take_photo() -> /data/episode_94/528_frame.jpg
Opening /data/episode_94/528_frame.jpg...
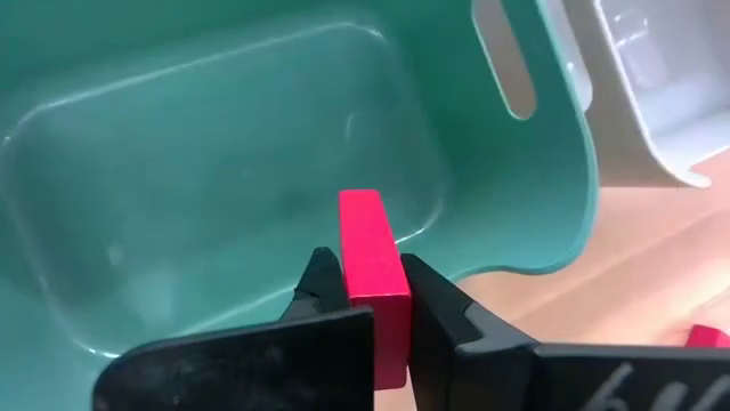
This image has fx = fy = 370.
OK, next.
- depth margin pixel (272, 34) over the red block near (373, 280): 8.2 centimeters
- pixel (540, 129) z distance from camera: 12.7 centimeters
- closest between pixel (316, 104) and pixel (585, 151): pixel (585, 151)
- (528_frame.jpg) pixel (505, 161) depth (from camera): 14.6 centimeters
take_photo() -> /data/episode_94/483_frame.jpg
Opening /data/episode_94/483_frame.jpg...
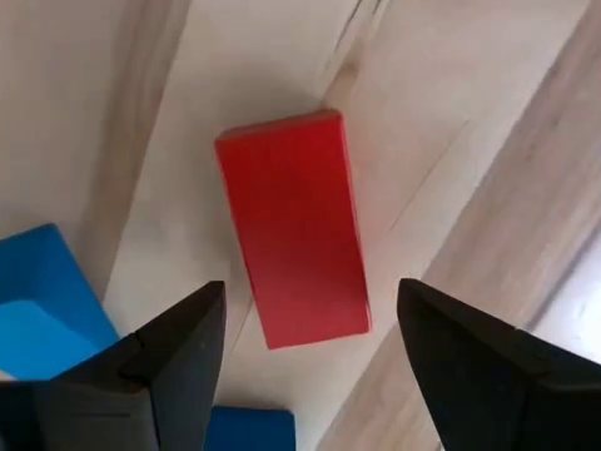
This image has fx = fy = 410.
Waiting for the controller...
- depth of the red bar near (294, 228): 10.0 centimeters
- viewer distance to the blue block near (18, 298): 9.5 centimeters
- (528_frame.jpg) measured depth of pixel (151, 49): 15.2 centimeters
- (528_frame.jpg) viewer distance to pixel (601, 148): 13.5 centimeters
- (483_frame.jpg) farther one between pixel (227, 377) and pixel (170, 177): pixel (227, 377)
